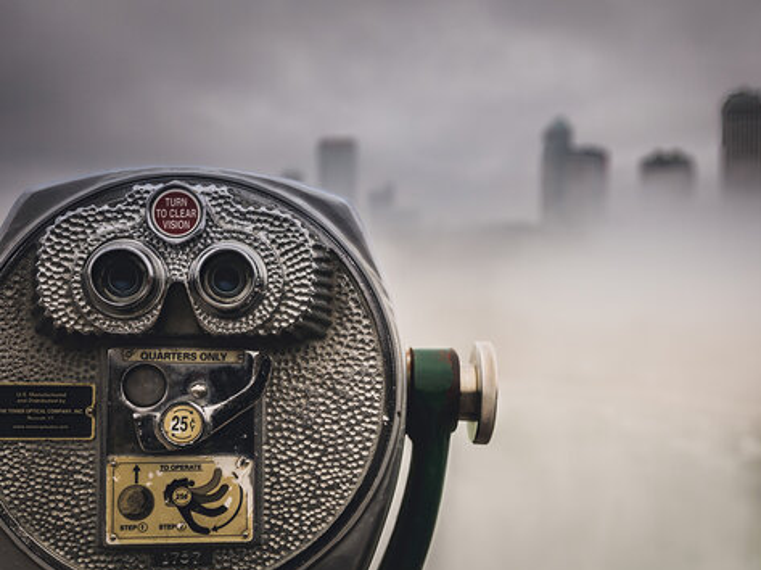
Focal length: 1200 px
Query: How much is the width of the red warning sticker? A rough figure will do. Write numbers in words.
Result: Three centimetres
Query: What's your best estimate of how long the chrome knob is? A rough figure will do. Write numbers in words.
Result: Seven centimetres
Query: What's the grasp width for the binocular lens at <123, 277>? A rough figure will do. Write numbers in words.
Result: Five centimetres
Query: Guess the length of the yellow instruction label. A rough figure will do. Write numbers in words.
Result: Nine centimetres
